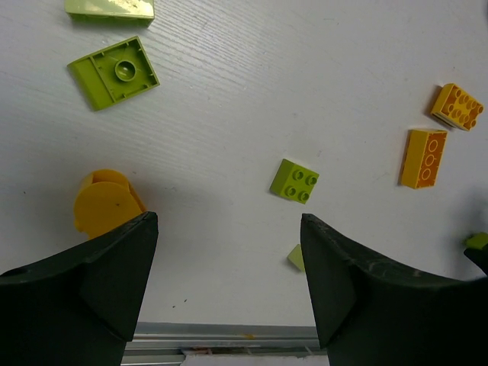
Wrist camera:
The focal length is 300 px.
If the photo were rotated 180 degrees, would the orange lego at pixel [425, 142] be to the right or left of the green lego at pixel [114, 74]?
Left.
Would a block dropped immediately to the image-left of the green lego at pixel [114, 74] crowd the space between the green lego at pixel [114, 74] and the orange lego at pixel [425, 142]?
No.
Compared with the green lego at pixel [114, 74], does the orange lego at pixel [425, 142] need the focus ring turned more toward infinity?
Yes.
